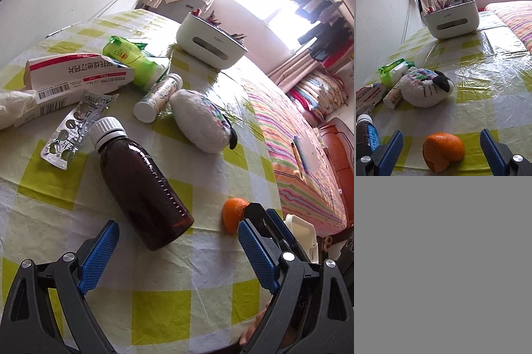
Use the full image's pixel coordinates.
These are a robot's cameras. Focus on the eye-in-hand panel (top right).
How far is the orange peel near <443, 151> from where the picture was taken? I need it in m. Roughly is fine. Approximately 0.12 meters
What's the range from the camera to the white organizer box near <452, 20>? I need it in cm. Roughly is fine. Approximately 44 centimeters
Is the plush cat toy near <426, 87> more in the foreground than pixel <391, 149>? No
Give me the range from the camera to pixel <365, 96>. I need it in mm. Approximately 287 millimeters
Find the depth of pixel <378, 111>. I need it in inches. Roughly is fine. Approximately 11 inches
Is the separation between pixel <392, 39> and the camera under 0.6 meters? No
